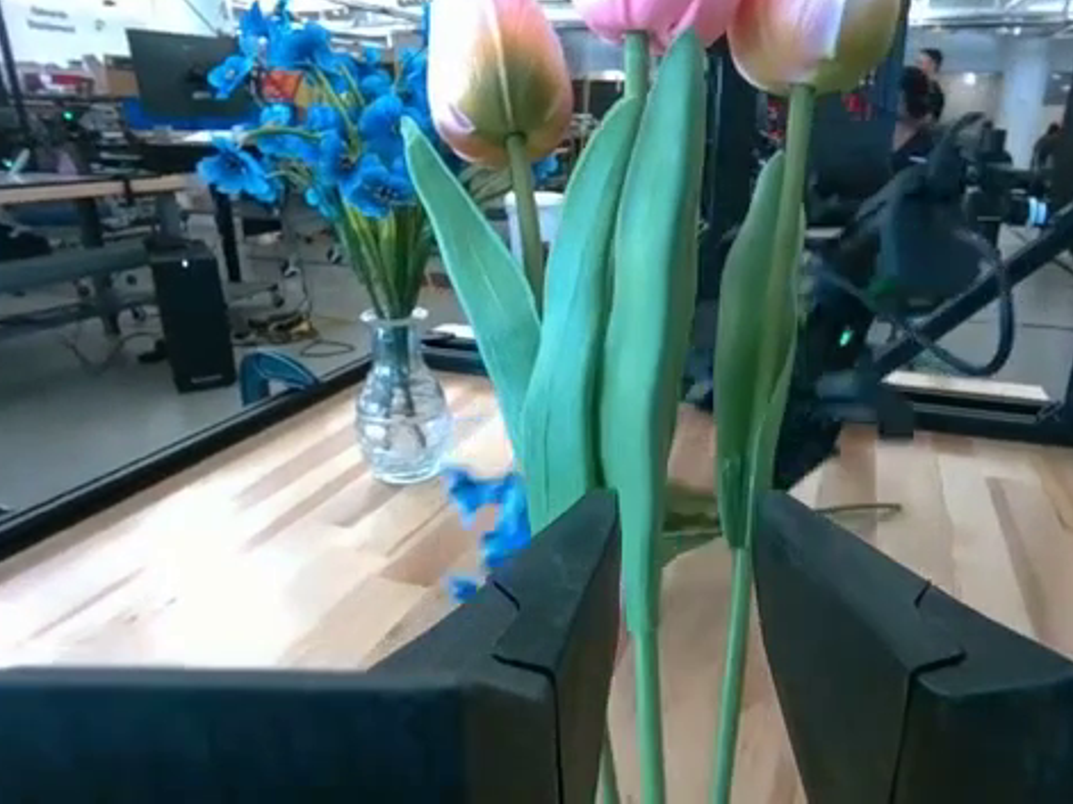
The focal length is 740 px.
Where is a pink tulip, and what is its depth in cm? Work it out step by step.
Position in the image: (497, 64)
Opposite edges: (429, 75), (568, 75)
Size in the image = 568 - 429 = 139 px
Real size ≈ 3.0 cm
Depth = focal length * real size / size in the image = 740 * 3.0 / 139 = 16.0 cm
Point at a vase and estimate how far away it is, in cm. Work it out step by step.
Position in the image: (402, 420)
Opposite edges: (358, 397), (445, 397)
Size in the image = 445 - 358 = 87 px
Real size ≈ 6.1 cm
Depth = focal length * real size / size in the image = 740 * 6.1 / 87 = 51.9 cm
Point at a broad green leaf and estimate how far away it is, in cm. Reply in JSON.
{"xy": [579, 372], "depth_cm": 13.6}
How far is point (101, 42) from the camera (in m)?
3.649
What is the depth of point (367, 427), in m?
0.533
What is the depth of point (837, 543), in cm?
8.6
